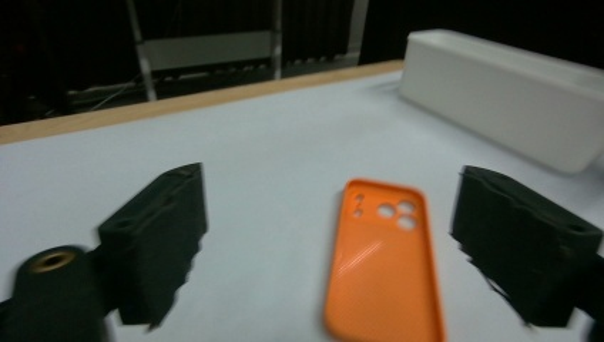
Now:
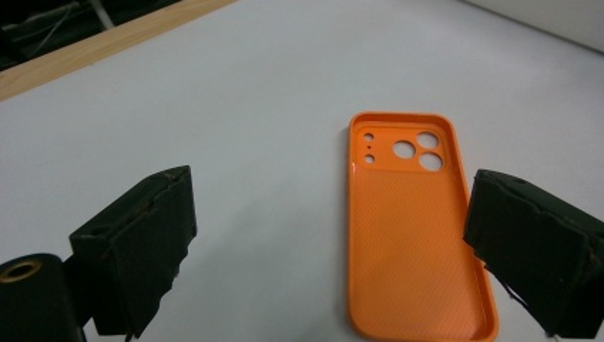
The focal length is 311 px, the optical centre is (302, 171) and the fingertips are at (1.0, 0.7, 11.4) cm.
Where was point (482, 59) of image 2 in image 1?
[455, 159]
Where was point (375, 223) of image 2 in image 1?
[356, 258]
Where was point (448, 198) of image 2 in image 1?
[416, 250]
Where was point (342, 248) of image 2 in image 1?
[326, 274]
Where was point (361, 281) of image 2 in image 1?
[338, 297]
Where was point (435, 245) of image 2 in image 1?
[402, 280]
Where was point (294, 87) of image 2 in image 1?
[304, 157]
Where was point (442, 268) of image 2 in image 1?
[406, 295]
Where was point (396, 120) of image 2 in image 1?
[384, 188]
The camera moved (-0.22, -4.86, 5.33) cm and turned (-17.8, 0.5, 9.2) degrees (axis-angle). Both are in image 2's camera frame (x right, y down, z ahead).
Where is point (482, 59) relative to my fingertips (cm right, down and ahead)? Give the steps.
In image 1: (455, 159)
Lens distortion: small
Without the rotation = (455, 159) rotated by (17.8, -0.5, -9.2) degrees = (451, 32)
Shift in x = 451 − 482 = -31 px
Pixels from centre = 451 − 302 = 149 px
Depth = (focal length × move right − pixels from centre × move ahead) ÷ shift = (311 × (-0.22) − 149 × 5.33) ÷ (-31) = (-68.42 − 794.17) ÷ (-31) = -862.59 ÷ (-31) = 27.8 cm
Right of the camera ≈ 16.3 cm
Down from the camera ≈ -10.2 cm
From the fingertips = (right, down, depth) − fingertips = (16.3, -10.2, 27.8) − (1.0, 0.7, 11.4) = (15.3, -10.9, 16.4) cm
Would the fingertips close on that exact spot? no
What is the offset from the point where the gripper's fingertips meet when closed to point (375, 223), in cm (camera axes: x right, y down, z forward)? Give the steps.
In image 1: (356, 258)
Lens distortion: small
Without the rotation = (356, 258) rotated by (17.8, -0.5, -9.2) degrees = (357, 150)
Shift in y = 150 − 223 = -73 px
Pixels from centre = 150 − 171 = -21 px
Depth = (focal length × move down − pixels from centre × move ahead) ÷ shift = (311 × (-4.86) − (-21) × 5.33) ÷ (-73) = (-1511.46 − (-111.93)) ÷ (-73) = -1399.53 ÷ (-73) = 19.2 cm
Right of the camera = (x − centre x) × depth ÷ focal length = (375 − 302) × 19.2 ÷ 311 = 4.5 cm
Down from the camera = (y − centre y) × depth ÷ focal length = (223 − 171) × 19.2 ÷ 311 = 3.2 cm
From the fingertips = (right, down, depth) − fingertips = (4.5, 3.2, 19.2) − (1.0, 0.7, 11.4) = (3.5, 2.5, 7.8) cm
Would the fingertips close on that exact spot? no
